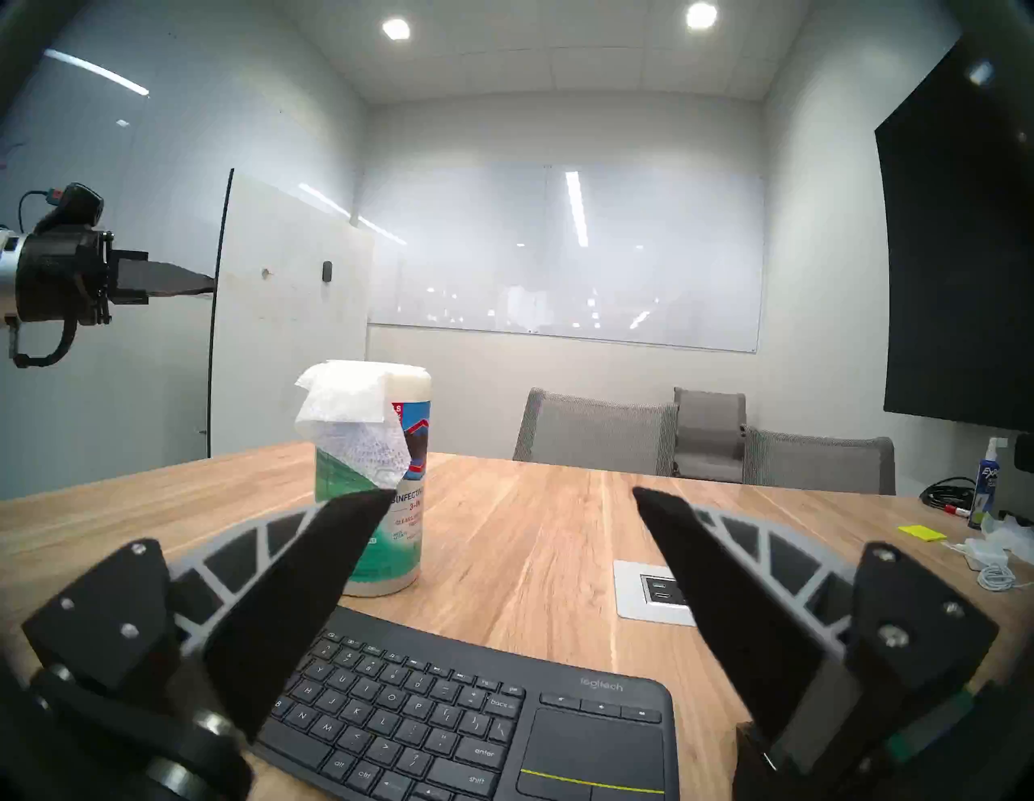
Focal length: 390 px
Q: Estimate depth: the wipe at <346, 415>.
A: Roughly 12.3 inches.
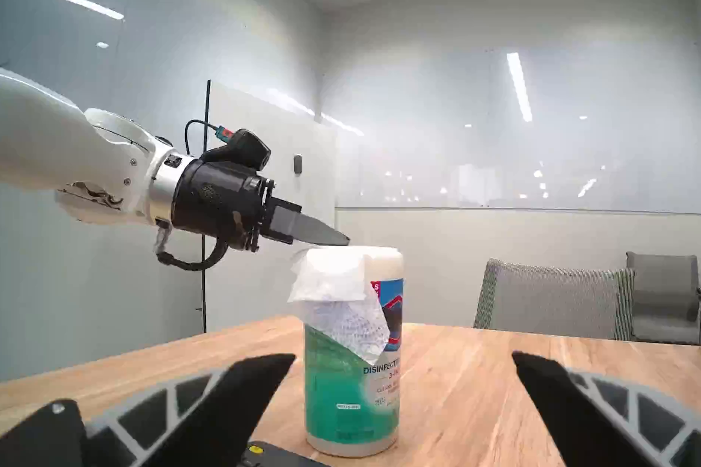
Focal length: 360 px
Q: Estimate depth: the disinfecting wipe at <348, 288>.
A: Roughly 12.8 inches.
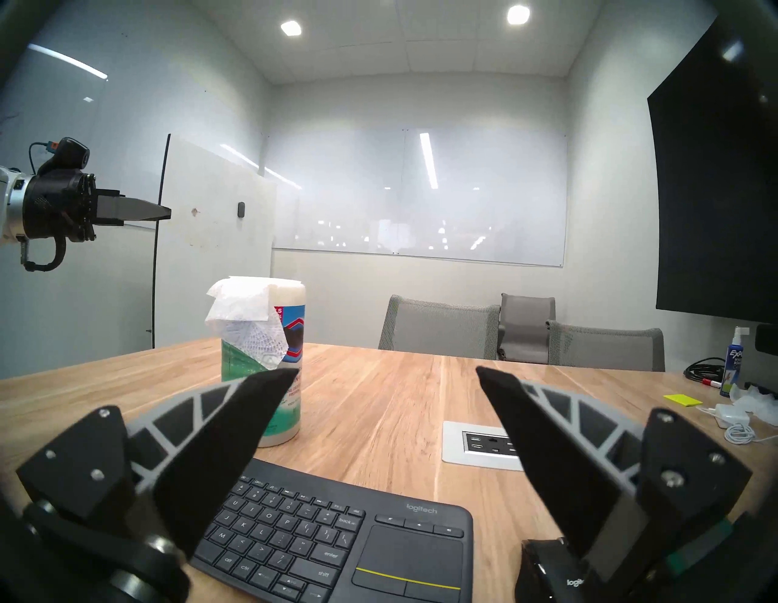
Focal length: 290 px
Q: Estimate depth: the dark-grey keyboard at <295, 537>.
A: Roughly 8.2 inches.
